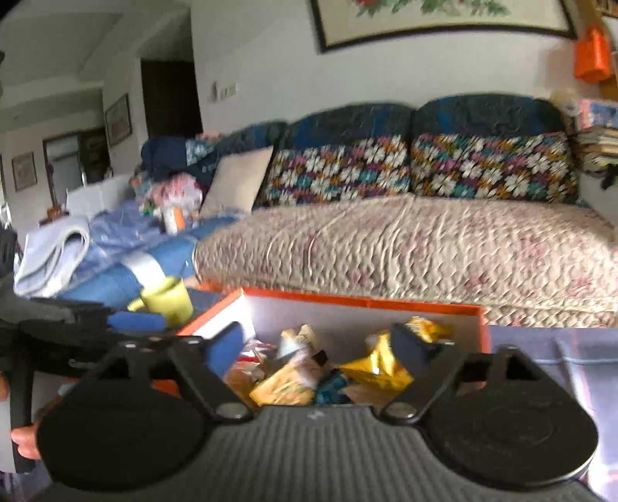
Q1. Need the closer of the spot at (308, 79) and the spot at (103, 79) to the camera.
(a) the spot at (103, 79)
(b) the spot at (308, 79)
A1. (b) the spot at (308, 79)

Q2. What's the length of the vector from the spot at (99, 175) to the spot at (449, 66)?
(a) 13.74m
(b) 2.97m
(c) 4.95m
(d) 8.25m
A2. (c) 4.95m

Q3. What's the distance to the spot at (247, 177) from the camera position?
(a) 0.67m
(b) 3.20m
(c) 1.46m
(d) 6.99m
A3. (c) 1.46m

Q4. Checking: how far is the spot at (111, 168) from the spot at (247, 177)?
(a) 1.89m
(b) 3.07m
(c) 8.13m
(d) 5.00m
A4. (b) 3.07m

